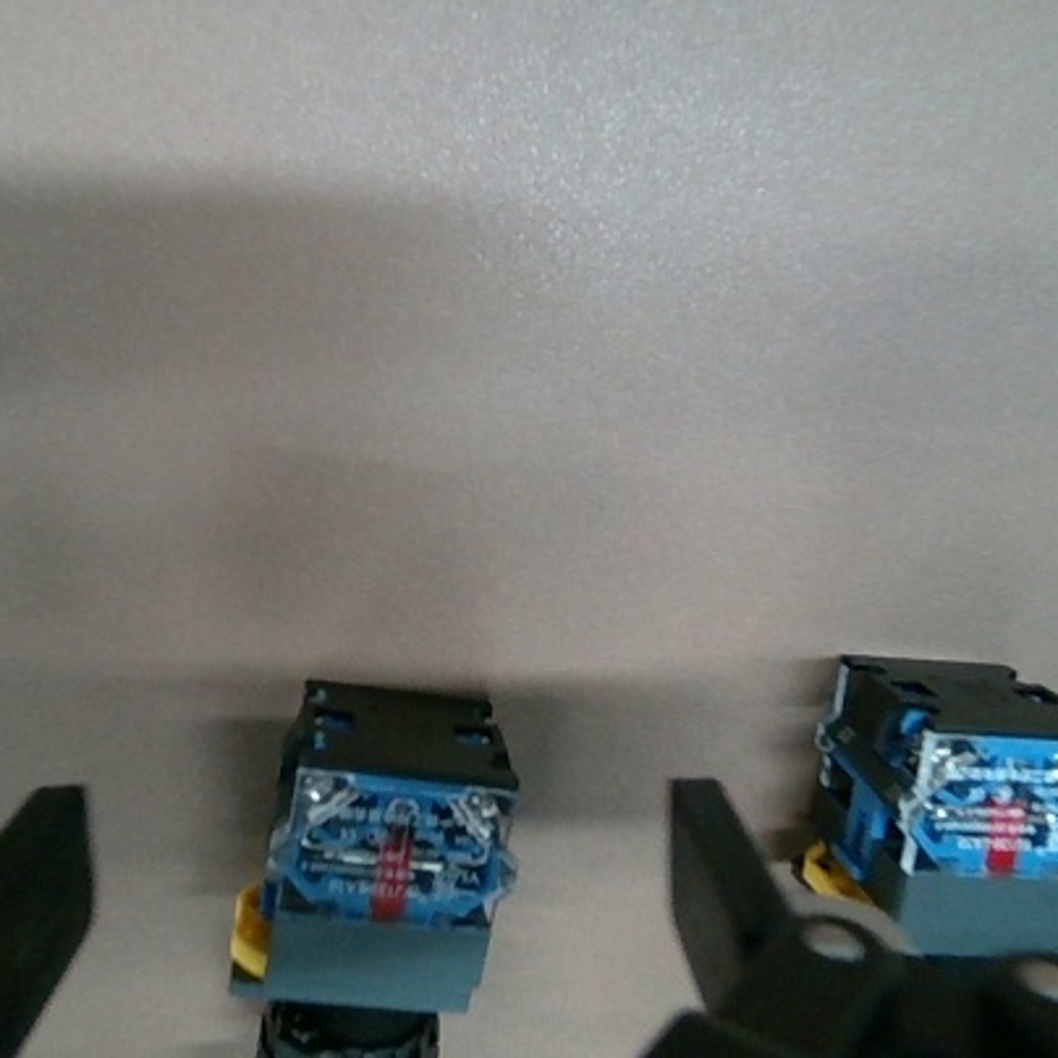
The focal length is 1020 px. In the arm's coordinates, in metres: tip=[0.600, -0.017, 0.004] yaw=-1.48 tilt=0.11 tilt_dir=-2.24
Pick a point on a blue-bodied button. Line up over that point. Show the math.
Blue-bodied button: at (388, 847)
Where the gripper would land: (379, 802)
Offset right in the picture ~ 0.001 m
Offset up in the picture ~ 0.005 m, ignoring height (the point only appears below the landing spot because of the viewpoint)
Picture right, in the arm's axes = (cos(yaw), sin(yaw)) = (cos(-1.48), sin(-1.48)) = (0.091, -0.996)
Picture up, in the arm's axes = (-sin(yaw), cos(yaw)) = (0.996, 0.091)
Move = offset right * picture right + offset up * picture up = 0.001 * (0.091, -0.996) + 0.005 * (0.996, 0.091) = (0.005, -0.001) m
Goal = tip + move = (0.600, -0.017) + (0.005, -0.001) = (0.605, -0.018) m
Distance to move = sqrt(0.005**2 + (-0.001)**2) = 0.005 m
Lined up already (within 0.02 m)? 0.005 < 0.02, so yes
